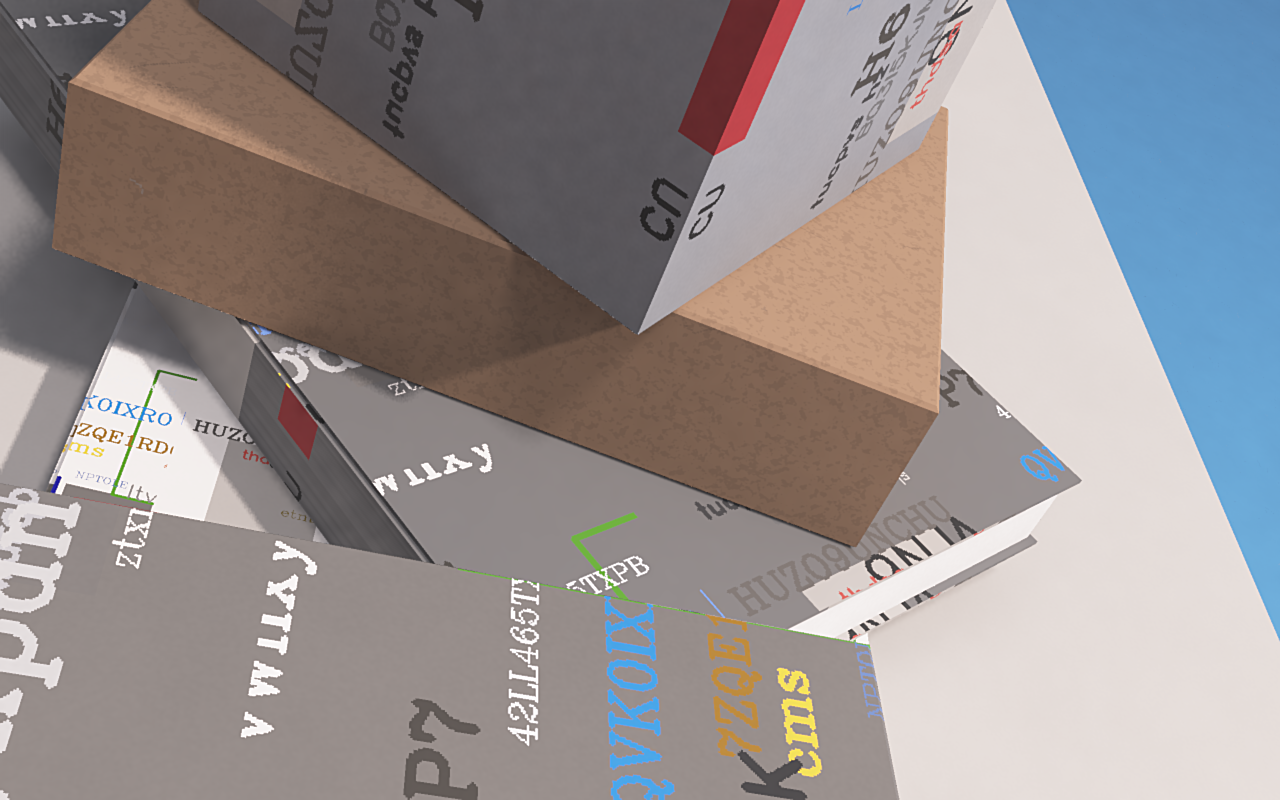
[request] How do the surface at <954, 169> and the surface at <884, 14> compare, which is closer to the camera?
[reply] surface at <884, 14>
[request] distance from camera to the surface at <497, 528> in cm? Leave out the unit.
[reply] 26.7
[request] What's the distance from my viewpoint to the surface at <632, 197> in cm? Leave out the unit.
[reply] 24.5
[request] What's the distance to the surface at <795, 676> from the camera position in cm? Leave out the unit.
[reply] 18.9
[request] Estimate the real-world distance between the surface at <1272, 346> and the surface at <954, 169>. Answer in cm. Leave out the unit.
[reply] 143.4
